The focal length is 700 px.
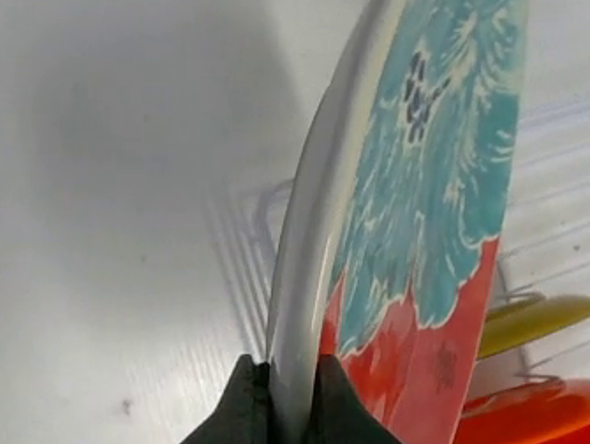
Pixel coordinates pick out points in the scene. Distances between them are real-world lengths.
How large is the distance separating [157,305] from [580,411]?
273mm

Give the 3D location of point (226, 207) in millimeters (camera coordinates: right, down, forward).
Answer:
(-47, -10, 473)

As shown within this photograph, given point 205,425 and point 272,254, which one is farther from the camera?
point 272,254

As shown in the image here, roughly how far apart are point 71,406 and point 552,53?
17.41 inches

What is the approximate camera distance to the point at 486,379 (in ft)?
1.745

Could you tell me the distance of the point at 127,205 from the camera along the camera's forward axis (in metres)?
0.454

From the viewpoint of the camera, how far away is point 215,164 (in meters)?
0.471

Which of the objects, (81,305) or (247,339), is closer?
(81,305)

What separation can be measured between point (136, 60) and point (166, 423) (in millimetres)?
241

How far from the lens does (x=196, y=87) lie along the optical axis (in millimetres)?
467

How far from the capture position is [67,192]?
0.443m

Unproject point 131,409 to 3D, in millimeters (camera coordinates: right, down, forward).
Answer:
(-109, 125, 454)

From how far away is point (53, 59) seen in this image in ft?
1.446

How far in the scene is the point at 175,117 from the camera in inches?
18.23

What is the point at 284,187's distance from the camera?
0.485 meters

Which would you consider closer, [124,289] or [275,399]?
[275,399]

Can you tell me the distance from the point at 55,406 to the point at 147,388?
5.9cm

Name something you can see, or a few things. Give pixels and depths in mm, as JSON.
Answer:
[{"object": "yellow plate", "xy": [543, 318], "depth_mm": 418}, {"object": "orange rims", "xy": [543, 414], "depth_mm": 405}]
